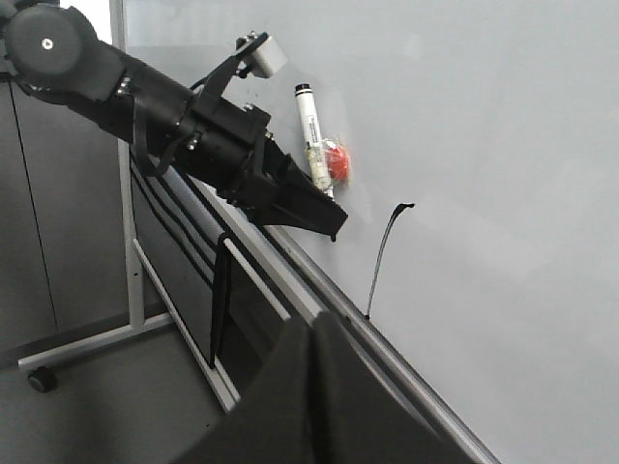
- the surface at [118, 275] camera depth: 118.1 centimetres
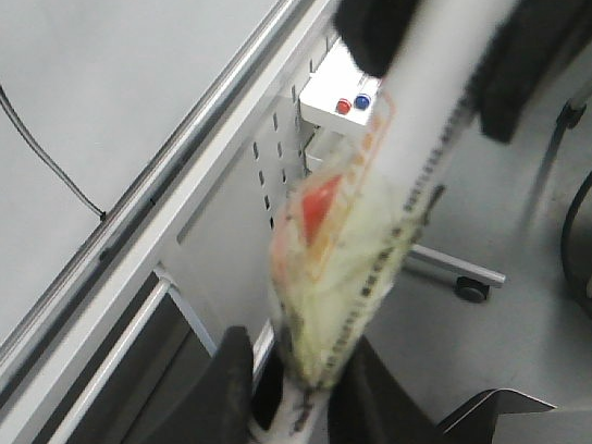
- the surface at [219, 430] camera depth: 7.5 centimetres
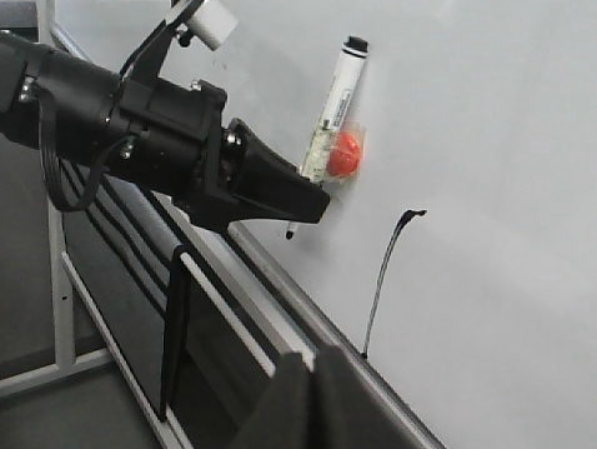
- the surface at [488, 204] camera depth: 30.7 centimetres
